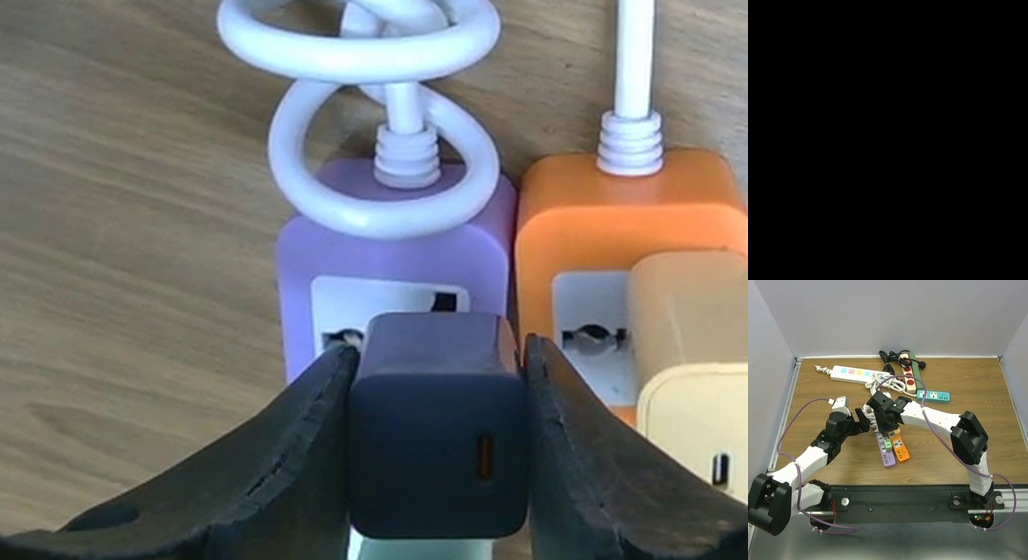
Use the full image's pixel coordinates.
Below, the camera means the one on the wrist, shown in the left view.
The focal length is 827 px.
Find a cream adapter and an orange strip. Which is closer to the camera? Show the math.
Cream adapter: at (719, 377), depth ~ 12.8 cm
Orange strip: at (636, 196), depth ~ 16.5 cm
Compare the depths: 12.8 < 16.5
Answer: cream adapter
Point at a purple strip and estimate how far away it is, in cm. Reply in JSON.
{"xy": [396, 257], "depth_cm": 16.8}
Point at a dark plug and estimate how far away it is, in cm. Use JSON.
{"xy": [432, 377], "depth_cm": 12.6}
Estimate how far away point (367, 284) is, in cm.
17.2
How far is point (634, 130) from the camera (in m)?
0.17
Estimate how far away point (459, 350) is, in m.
0.14
